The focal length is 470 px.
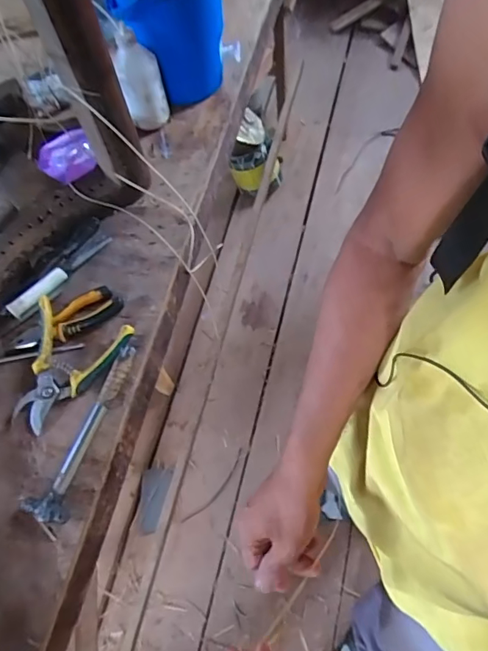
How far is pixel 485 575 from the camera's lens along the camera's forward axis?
32.1 centimetres

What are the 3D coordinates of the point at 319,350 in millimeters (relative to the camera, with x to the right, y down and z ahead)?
(70, 23, 437)

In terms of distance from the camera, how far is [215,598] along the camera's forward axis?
1.139 meters

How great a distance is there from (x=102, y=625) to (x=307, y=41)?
6.182 feet

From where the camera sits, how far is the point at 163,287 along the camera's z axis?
69.8cm

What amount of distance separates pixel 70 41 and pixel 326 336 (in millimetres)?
441

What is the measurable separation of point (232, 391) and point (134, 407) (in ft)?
2.216

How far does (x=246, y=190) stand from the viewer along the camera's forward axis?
59.46 inches

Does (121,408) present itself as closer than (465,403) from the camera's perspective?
No

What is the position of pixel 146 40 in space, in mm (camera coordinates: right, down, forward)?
(-164, -477, 788)

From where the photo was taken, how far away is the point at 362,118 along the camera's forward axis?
1.638 m

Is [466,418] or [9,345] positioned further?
[9,345]

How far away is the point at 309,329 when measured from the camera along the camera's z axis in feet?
4.743

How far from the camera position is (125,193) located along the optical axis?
2.441ft

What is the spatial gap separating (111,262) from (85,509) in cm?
35.3

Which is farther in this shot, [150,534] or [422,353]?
[150,534]

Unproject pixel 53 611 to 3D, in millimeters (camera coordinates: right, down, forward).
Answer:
(-220, 330, 544)

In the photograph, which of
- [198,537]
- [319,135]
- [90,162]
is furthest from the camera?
[319,135]

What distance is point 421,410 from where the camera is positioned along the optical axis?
1.137 ft

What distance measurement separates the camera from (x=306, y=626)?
1.111m

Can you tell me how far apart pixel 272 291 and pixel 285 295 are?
1.55 inches

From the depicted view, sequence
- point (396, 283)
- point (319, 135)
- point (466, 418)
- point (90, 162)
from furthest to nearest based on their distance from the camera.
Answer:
point (319, 135)
point (90, 162)
point (396, 283)
point (466, 418)

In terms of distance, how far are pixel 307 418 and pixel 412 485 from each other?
115mm
